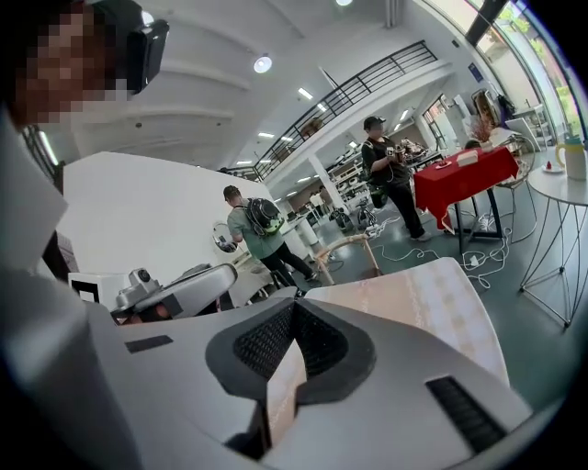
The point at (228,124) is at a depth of 5.02 metres.
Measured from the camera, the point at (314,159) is 4.23 metres away.
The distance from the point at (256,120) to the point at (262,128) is 1.12 metres.
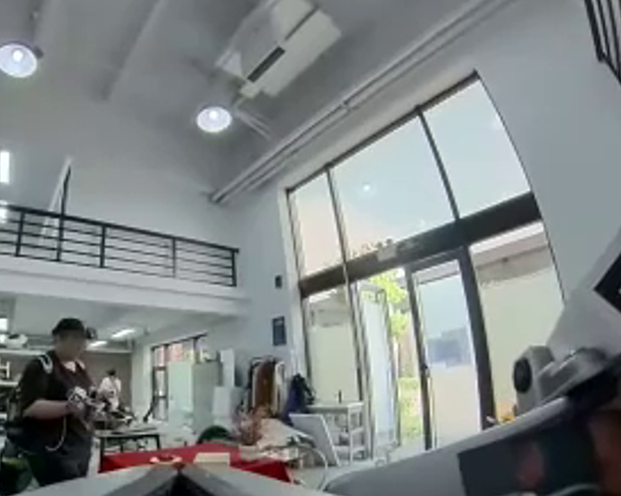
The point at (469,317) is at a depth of 4.10 metres.
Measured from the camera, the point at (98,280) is 4.16 metres away.
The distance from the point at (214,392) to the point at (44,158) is 5.51 metres.
